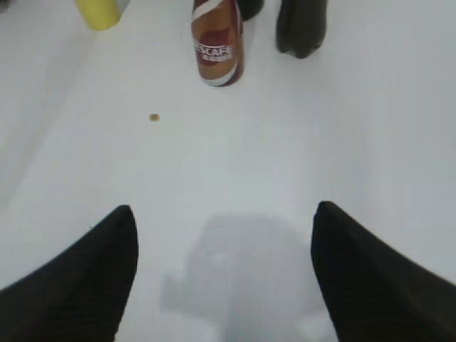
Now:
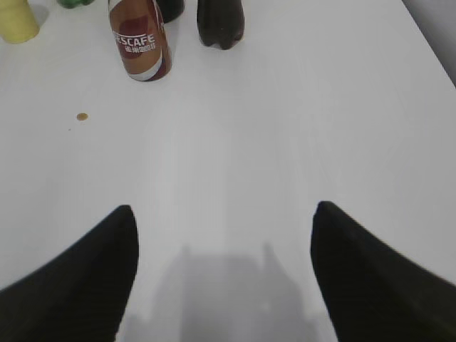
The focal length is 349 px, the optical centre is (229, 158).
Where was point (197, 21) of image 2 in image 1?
[277, 26]
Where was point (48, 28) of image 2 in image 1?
[128, 15]
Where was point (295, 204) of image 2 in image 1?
hidden
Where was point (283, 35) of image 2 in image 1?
[369, 43]
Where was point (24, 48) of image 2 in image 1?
[105, 36]
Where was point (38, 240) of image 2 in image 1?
hidden
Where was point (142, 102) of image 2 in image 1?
[212, 111]
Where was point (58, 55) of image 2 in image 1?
[137, 48]
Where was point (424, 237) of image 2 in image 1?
out of view
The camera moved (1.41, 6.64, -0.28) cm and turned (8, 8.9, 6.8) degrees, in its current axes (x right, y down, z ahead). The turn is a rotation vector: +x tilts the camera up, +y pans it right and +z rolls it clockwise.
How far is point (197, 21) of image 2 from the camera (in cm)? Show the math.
In image 1: (277, 26)
Lens distortion: small
Without the rotation = (277, 26) rotated by (-8, -8.9, -6.8) degrees = (209, 78)
Disparity in y = 78 − 21 = 57 px
Pixels from centre = 78 − 158 = -80 px
Depth = (focal length × move down − pixels from centre × move ahead) / disparity = (349 × 6.64 − (-80) × (-0.28)) / 57 = (2317.36 − 22.4) / 57 = 2294.96 / 57 = 40.3 cm
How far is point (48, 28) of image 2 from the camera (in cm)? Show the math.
In image 1: (128, 15)
Lens distortion: small
Without the rotation = (128, 15) rotated by (-8, -8.9, -6.8) degrees = (58, 78)
Disparity in y = 78 − 28 = 50 px
Pixels from centre = 78 − 158 = -80 px
Depth = (focal length × move down − pixels from centre × move ahead) / disparity = (349 × 6.64 − (-80) × (-0.28)) / 50 = (2317.36 − 22.4) / 50 = 2294.96 / 50 = 45.9 cm
